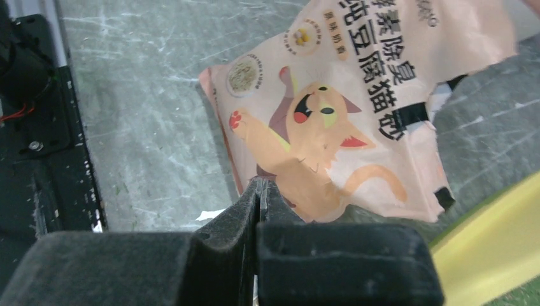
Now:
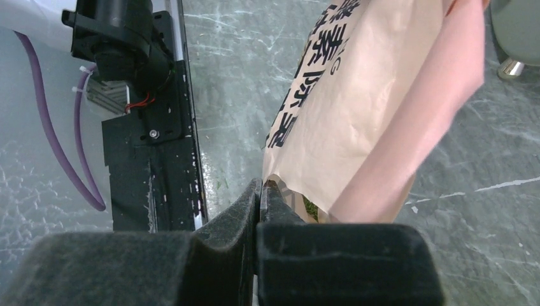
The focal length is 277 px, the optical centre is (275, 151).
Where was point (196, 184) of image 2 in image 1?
[92, 193]
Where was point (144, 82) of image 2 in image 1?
[14, 90]
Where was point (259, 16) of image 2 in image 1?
[147, 18]
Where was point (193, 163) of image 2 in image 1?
[87, 172]
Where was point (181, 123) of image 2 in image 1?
[69, 132]
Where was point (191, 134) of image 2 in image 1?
[82, 142]
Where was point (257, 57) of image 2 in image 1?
[149, 59]
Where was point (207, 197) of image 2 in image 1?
[107, 205]
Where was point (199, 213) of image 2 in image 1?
[98, 223]
